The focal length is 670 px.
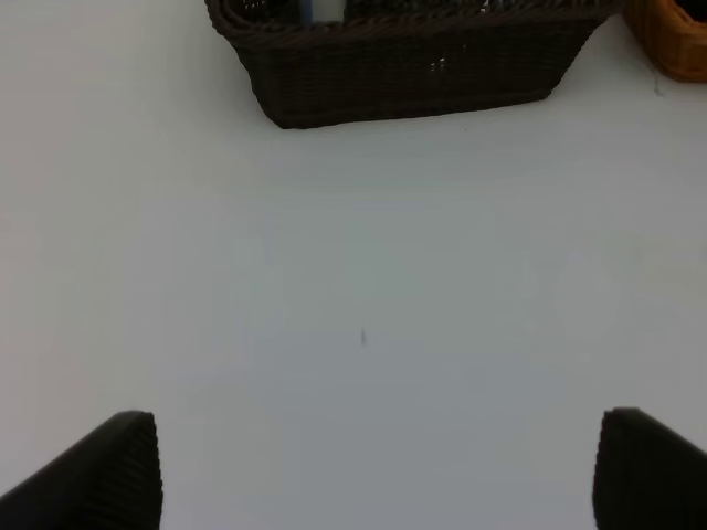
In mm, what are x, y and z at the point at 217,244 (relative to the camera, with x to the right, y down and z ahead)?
(-98, -17, 463)

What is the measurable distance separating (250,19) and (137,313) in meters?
0.24

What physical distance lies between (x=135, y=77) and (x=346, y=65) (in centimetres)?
19.3

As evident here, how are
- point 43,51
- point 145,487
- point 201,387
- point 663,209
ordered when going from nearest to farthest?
point 145,487, point 201,387, point 663,209, point 43,51

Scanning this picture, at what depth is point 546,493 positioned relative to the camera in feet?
1.22

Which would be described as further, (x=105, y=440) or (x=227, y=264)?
(x=227, y=264)

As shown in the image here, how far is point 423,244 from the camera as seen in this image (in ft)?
1.54

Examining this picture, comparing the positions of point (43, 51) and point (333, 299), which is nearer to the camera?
point (333, 299)

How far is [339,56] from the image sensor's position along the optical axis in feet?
1.53

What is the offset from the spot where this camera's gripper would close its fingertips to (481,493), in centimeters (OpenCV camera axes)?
(6.4, 9.3, 24.8)

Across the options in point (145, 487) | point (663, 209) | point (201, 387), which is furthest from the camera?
point (663, 209)

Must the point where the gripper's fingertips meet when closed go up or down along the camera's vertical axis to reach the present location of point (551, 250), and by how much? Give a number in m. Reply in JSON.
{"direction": "up", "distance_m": 0.044}

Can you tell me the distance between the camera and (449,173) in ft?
1.68

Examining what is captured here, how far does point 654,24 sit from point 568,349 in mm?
318

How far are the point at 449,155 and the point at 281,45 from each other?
0.16 meters

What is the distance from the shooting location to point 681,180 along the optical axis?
51.5 centimetres

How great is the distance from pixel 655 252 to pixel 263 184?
284mm

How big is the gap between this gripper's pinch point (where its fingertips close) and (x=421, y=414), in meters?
0.28

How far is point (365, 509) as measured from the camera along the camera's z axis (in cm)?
36.3

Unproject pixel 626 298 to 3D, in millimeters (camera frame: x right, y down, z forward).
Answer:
(178, 19, 450)

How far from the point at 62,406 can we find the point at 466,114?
1.205 ft

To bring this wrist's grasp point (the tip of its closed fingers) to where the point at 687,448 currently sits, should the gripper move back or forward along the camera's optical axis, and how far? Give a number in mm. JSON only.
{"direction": "back", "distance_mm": 22}

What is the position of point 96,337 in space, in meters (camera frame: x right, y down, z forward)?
(-0.163, 0.042, 0.418)

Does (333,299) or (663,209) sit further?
(663,209)

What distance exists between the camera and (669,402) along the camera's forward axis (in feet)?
1.33

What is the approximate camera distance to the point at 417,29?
45.3 cm

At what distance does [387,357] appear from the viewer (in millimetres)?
417
